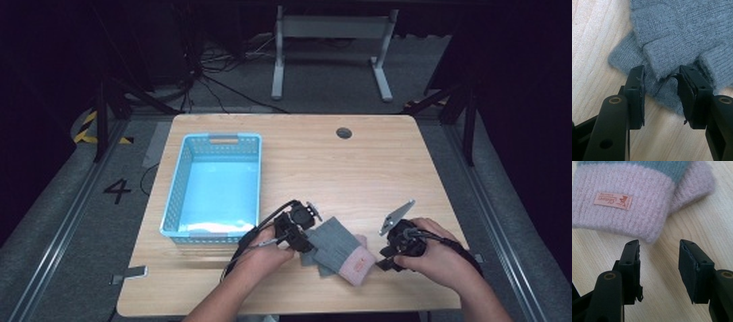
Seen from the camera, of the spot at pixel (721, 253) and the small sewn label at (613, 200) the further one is the spot at pixel (721, 253).
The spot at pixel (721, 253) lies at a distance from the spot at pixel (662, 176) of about 0.085 meters.
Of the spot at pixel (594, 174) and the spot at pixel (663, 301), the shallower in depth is the spot at pixel (594, 174).
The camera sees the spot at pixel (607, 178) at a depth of 0.107 meters.
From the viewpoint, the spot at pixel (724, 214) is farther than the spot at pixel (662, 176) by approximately 0.029 meters.
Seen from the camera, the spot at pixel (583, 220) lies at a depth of 0.108 meters.
